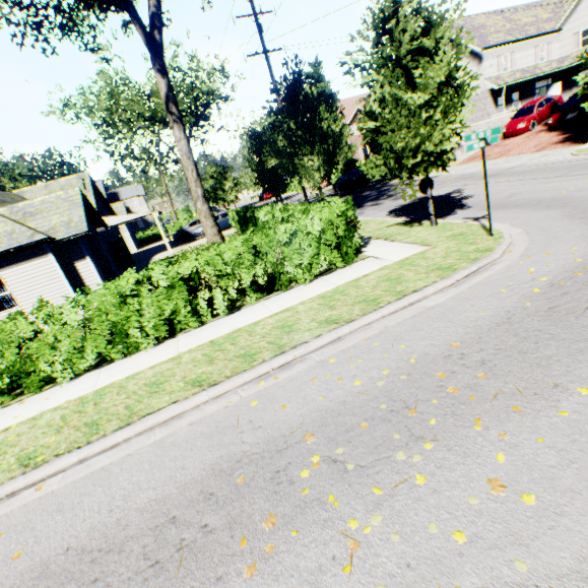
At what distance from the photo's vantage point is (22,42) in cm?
1088

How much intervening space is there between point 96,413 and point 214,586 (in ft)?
13.5

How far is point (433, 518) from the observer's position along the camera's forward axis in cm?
269

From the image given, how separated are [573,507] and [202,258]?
7574 mm

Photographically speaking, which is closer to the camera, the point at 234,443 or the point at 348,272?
the point at 234,443

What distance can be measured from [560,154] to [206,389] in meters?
19.8

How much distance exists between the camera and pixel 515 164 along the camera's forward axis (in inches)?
675

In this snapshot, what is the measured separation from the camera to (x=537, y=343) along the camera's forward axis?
13.8ft

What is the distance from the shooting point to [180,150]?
13091 millimetres

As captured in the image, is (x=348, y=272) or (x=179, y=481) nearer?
(x=179, y=481)

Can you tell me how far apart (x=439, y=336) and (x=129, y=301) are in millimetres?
6596

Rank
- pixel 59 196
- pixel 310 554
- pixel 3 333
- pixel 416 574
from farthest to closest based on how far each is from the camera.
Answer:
pixel 59 196
pixel 3 333
pixel 310 554
pixel 416 574

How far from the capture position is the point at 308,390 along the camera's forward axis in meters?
4.76

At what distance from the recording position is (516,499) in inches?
103

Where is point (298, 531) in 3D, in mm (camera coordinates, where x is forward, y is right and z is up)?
(2929, 40, -2122)

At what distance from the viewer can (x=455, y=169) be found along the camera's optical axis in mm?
22183

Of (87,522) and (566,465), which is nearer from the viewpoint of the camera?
(566,465)

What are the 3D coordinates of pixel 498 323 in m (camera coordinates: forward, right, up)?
(4.86, 3.09, -0.44)

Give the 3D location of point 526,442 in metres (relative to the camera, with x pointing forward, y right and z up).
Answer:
(3.04, 2.19, -1.39)

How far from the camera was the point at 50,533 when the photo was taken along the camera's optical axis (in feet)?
12.4

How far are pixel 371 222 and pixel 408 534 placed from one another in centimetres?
1243

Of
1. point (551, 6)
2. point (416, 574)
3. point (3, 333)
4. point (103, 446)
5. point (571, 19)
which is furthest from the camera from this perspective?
point (551, 6)

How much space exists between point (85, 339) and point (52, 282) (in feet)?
32.5
